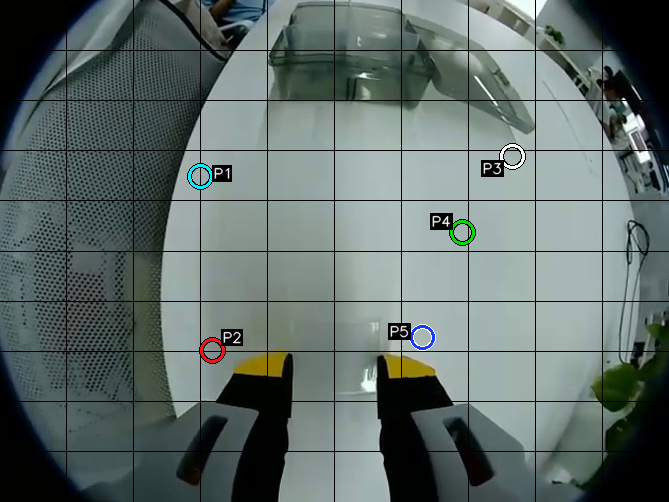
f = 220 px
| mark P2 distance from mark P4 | 18.3 centimeters |
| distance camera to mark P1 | 13.7 centimeters |
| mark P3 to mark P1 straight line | 27.1 centimeters |
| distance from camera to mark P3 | 14.6 centimeters |
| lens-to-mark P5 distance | 12.1 centimeters |
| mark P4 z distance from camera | 13.2 centimeters |
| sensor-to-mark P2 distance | 11.8 centimeters |
